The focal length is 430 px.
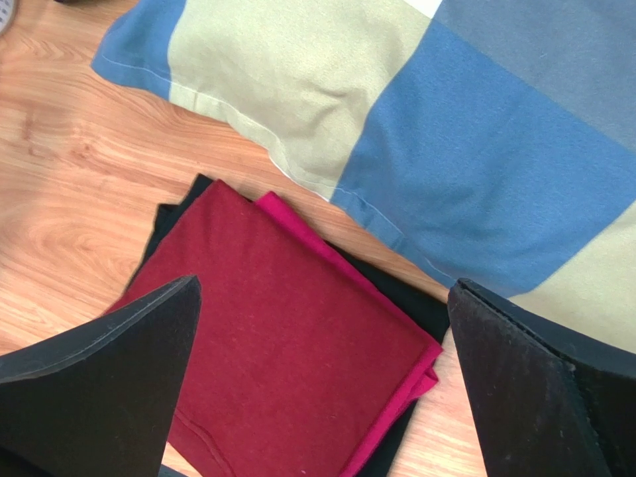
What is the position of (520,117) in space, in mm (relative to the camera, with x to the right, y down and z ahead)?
(123, -73, 256)

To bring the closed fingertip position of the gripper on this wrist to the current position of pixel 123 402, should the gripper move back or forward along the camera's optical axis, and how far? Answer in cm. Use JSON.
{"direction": "back", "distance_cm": 5.3}

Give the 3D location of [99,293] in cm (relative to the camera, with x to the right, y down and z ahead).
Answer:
(-23.7, 5.9, 46.2)

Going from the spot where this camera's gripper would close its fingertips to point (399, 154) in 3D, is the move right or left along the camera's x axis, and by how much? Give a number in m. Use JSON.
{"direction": "right", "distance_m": 0.054}

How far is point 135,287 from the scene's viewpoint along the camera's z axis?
1.383 feet

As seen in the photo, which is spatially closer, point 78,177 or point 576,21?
point 576,21

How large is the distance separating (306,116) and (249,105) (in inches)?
2.62

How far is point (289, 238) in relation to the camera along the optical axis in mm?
386

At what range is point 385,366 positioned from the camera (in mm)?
344

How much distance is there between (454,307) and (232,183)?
1.127 feet

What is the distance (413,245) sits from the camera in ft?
1.079

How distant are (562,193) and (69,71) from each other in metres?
0.550

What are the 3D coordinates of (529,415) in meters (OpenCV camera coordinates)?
(0.045, 0.038, 0.090)

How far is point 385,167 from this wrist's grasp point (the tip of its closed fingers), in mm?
175

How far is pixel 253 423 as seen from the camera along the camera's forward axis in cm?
36.9

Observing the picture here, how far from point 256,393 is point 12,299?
32.0 centimetres

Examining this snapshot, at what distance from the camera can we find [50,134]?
509mm

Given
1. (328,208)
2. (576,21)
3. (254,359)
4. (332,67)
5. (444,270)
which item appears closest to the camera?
(576,21)

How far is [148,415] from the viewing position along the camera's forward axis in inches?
4.27

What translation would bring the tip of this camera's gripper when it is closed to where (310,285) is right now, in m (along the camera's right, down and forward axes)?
(-0.008, 0.023, 0.219)

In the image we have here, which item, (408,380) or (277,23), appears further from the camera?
(408,380)

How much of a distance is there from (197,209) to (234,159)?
2.99 inches

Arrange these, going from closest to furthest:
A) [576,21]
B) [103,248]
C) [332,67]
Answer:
[576,21] < [332,67] < [103,248]

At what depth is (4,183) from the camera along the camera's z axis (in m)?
0.511

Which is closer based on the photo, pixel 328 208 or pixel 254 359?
pixel 254 359

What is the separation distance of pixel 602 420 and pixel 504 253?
223 mm

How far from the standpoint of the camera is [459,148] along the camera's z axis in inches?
10.70
